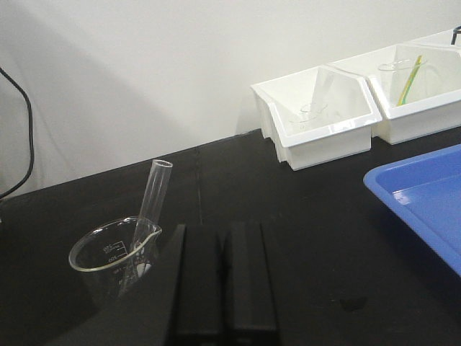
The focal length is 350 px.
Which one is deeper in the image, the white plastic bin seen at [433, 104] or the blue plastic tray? The white plastic bin
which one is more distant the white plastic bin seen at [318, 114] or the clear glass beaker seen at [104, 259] The white plastic bin
